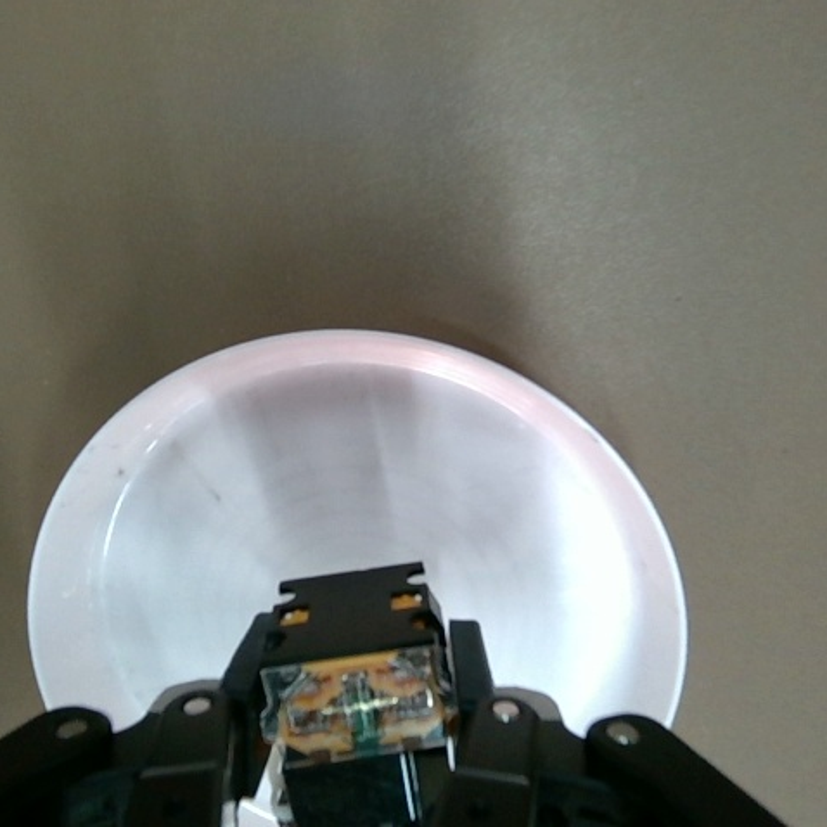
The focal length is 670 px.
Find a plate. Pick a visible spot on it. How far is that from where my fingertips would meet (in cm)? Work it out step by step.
Where the fingertips would meet: at (371, 658), depth ~ 16.4 cm
Plate: at (310, 454), depth ~ 18.6 cm
Ahead = object depth - fingertip depth = 18.6 - 16.4 = 2.2 cm
Right of the fingertips ~ -1.8 cm
Down from the fingertips ~ -4.9 cm
Distance = sqrt(ahead**2 + right**2 + down**2) = sqrt(2.2**2 + (-1.8)**2 + (-4.9)**2) = 5.7 cm
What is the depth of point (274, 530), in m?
0.193
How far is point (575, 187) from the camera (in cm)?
17.0
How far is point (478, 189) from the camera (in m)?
0.171
